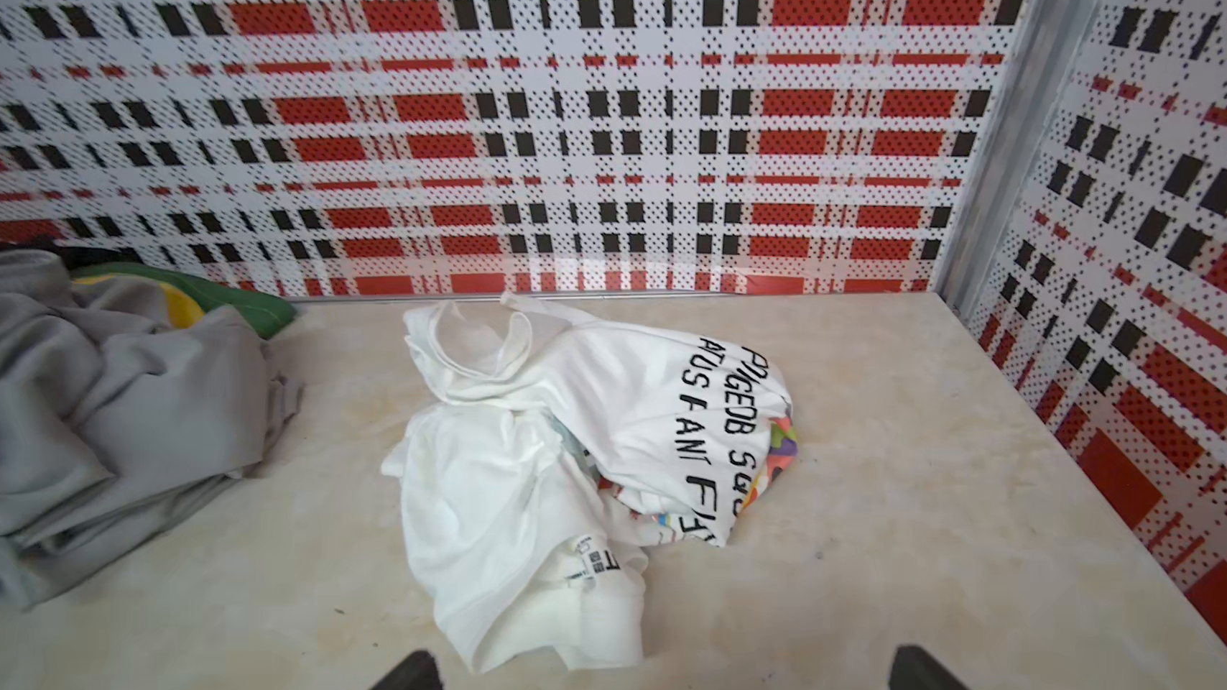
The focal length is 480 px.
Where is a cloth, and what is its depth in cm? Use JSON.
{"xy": [593, 446], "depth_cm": 28.3}
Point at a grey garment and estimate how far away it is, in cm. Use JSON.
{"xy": [128, 413], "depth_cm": 30.8}
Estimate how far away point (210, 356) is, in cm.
34.4
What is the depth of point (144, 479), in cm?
30.1
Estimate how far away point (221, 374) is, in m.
0.344
